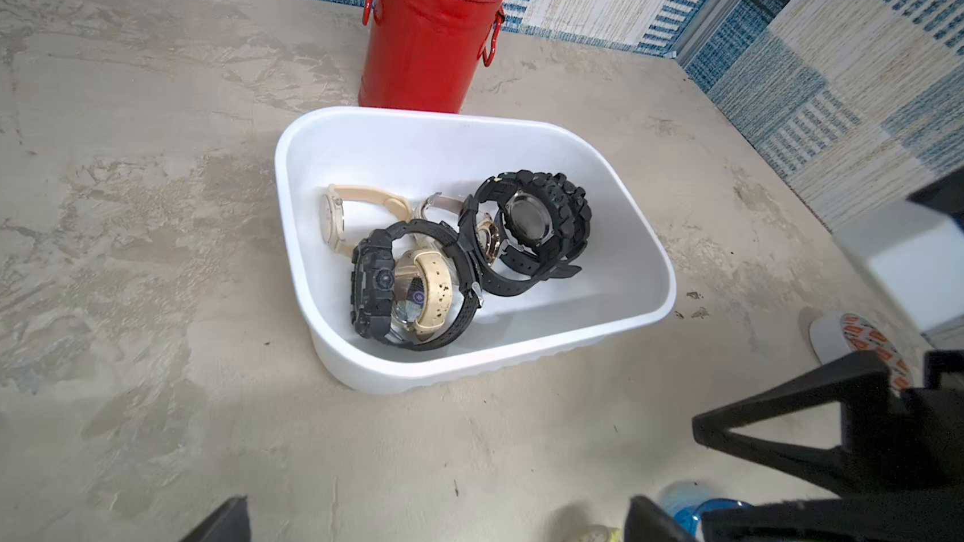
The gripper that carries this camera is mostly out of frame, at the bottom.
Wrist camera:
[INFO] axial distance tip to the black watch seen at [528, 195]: 205 mm.
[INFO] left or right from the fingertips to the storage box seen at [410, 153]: Left.
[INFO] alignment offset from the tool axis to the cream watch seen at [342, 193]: Left by 66 mm, up by 29 mm.
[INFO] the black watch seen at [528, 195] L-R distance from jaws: Right by 62 mm.
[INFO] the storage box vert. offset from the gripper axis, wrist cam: Up by 51 mm.
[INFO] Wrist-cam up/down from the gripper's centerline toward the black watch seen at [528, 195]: Up.
